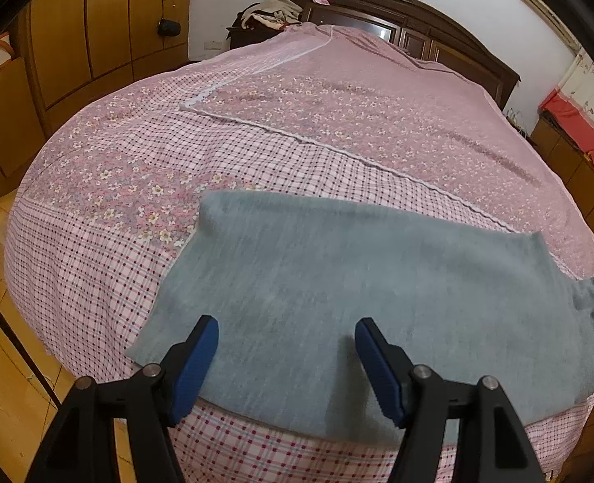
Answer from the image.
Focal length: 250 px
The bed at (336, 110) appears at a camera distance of 31.2 cm.
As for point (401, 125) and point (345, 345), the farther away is point (401, 125).
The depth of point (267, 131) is 24.3 cm.
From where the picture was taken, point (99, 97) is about 108.0 cm away.
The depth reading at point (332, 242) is 17.0 cm.
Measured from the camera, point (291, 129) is 25.3 cm away.
